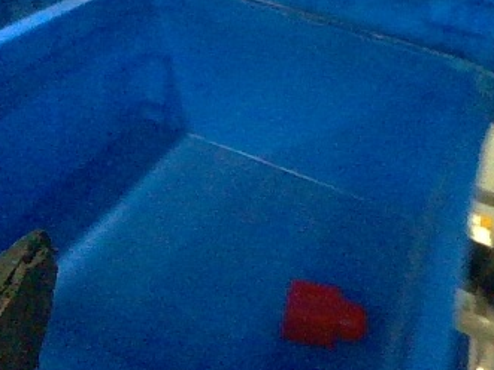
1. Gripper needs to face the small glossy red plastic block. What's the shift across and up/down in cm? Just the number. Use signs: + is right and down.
(4, 26)
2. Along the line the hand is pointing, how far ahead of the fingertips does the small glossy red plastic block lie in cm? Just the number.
21
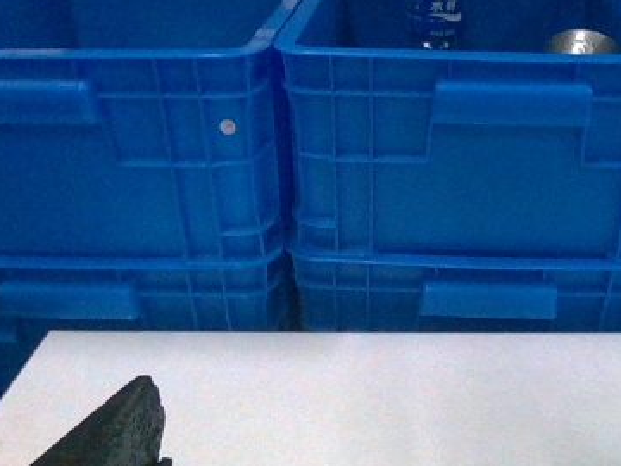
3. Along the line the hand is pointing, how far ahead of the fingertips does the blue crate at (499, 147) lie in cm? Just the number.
38
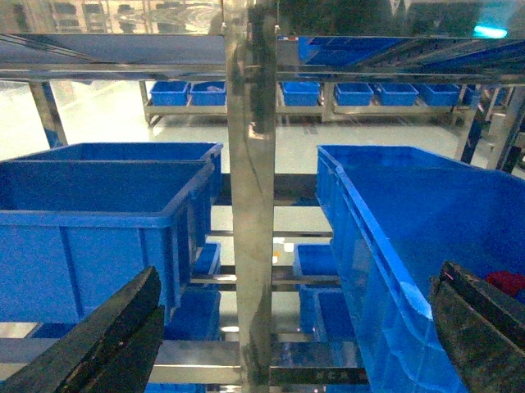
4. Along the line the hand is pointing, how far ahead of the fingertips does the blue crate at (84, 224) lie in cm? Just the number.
26
